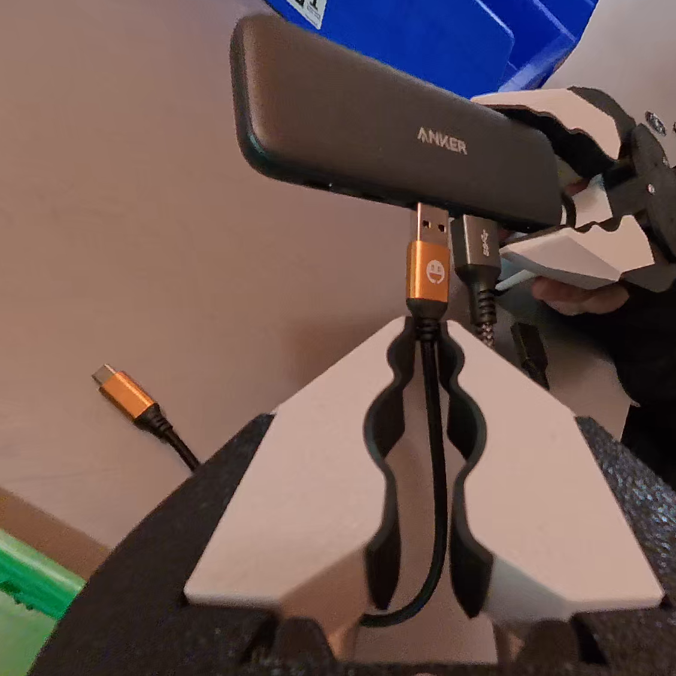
**Compute the norm of the vector from point <90, 490> to point <633, 188>.
(a) 45.6 cm
(b) 27.6 cm**
b

**Estimate how far from the lens point <455, 64> is.
(a) 55.6 cm
(b) 30.1 cm
(c) 102.6 cm**
b

**Is distance camera to point <431, 214> smaller than 37 cm?
(a) No
(b) Yes**
b

**Quick one: depth of point <90, 490>?
(a) 36.6 cm
(b) 20.5 cm**
b

**I'd like the distance from the camera to point <618, 177>.
(a) 22.6 cm
(b) 32.8 cm**
a

**does point <633, 188> sit closer to the lens than point <371, 409> does
(a) No
(b) Yes**
a

**Estimate how far from the lens point <120, 41> is.
(a) 105.8 cm
(b) 31.4 cm
(c) 57.6 cm**
b

**Say how far point <120, 41> is from point <371, 409>.
(a) 21.1 cm
(b) 44.3 cm
(c) 30.6 cm**
c

